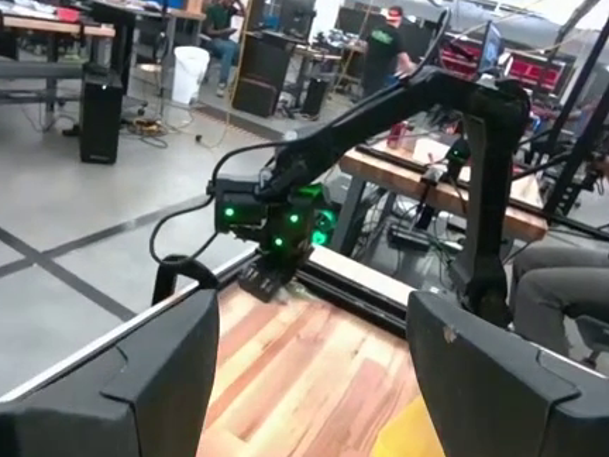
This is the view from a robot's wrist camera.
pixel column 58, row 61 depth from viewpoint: 357 centimeters
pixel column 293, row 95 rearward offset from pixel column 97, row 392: 571 centimeters
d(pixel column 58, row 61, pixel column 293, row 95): 289 centimeters
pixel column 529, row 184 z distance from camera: 203 centimeters
